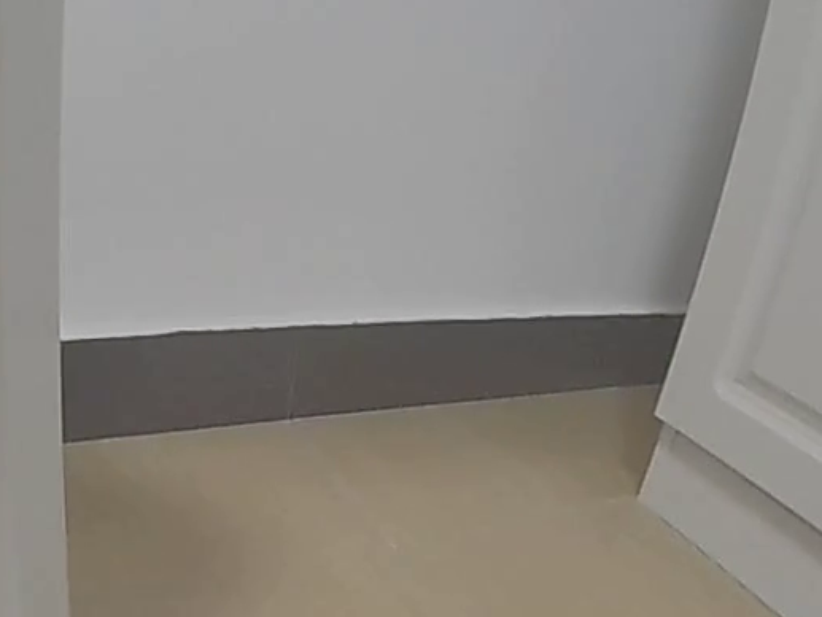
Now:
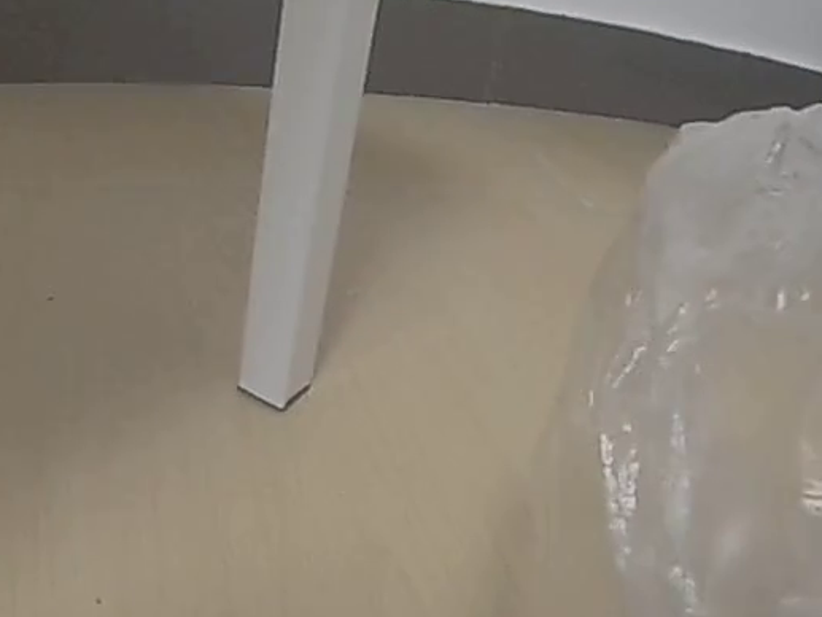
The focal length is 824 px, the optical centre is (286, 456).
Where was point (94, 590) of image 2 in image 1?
out of view
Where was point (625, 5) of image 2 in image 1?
[418, 299]
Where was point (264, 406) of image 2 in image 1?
out of view
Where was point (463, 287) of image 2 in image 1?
out of view
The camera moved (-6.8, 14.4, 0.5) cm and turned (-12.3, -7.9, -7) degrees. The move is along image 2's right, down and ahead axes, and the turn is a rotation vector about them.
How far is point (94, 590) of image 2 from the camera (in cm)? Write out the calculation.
Same point in image 1: out of view, so can't triangulate
Depth ≈ 28.7 cm
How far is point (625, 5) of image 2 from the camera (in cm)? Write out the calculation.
Same point in image 1: (418, 299)
Lens distortion: too large to triangulate
Depth ≈ 68.5 cm
